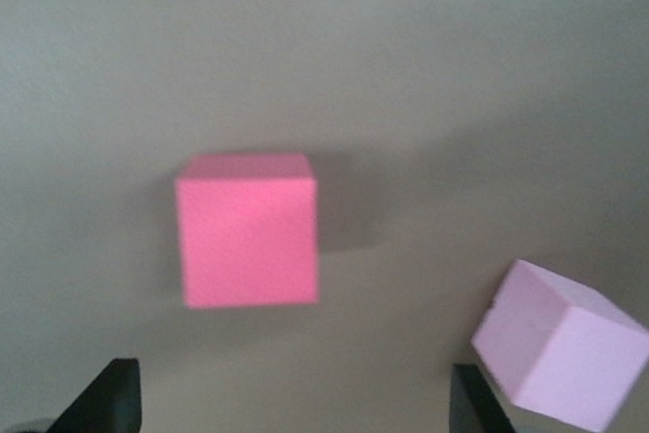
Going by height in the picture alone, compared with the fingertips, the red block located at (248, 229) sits higher.
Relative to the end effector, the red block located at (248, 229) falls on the left.
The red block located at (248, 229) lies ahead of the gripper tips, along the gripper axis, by 2.8 inches.
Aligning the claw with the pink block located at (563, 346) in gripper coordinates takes 5.0 inches right and 1.0 inches down.
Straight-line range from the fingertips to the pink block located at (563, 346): 6.3 inches.
